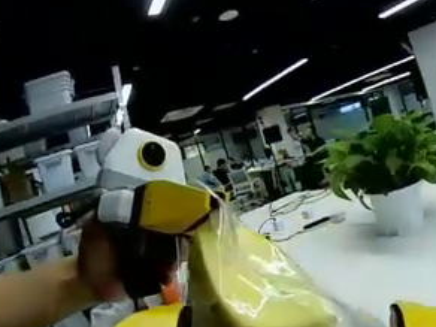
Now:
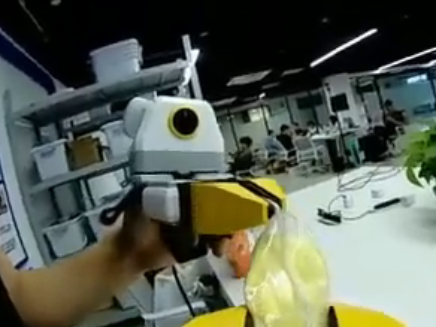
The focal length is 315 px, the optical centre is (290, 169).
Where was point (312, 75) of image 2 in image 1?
[246, 109]
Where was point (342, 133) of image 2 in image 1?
[277, 165]
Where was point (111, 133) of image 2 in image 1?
[44, 168]
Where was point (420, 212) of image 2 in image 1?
[351, 227]
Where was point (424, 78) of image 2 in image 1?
[358, 106]
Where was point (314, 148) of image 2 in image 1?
[250, 181]
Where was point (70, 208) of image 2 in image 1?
[8, 246]
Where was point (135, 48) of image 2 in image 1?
[67, 81]
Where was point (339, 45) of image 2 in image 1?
[271, 77]
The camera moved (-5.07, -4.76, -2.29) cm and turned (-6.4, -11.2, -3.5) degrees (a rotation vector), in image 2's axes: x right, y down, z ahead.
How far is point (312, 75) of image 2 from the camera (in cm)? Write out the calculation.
In image 1: (246, 109)
Lens distortion: small
Corrected for the turn = (246, 109) rotated by (6.4, 11.2, 3.5) degrees = (312, 71)
Disparity in y = 71 − 75 = -4 px, too small to triangulate
Depth by eye ≈ 600.1 cm
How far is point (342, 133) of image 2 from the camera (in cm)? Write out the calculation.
In image 1: (277, 165)
Lens distortion: small
Corrected for the turn = (277, 165) rotated by (6.4, 11.2, 3.5) degrees = (341, 130)
Disparity in y = 130 − 133 = -3 px, too small to triangulate
Depth by eye ≈ 571.5 cm
